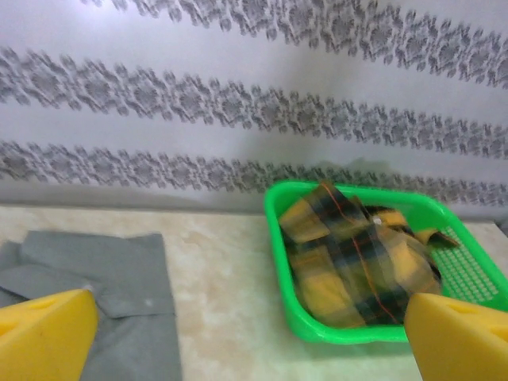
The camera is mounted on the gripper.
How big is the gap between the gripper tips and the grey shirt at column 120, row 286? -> about 35.1 cm
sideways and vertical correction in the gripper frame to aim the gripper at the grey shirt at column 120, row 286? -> 16.5 cm to the left; 20.6 cm down
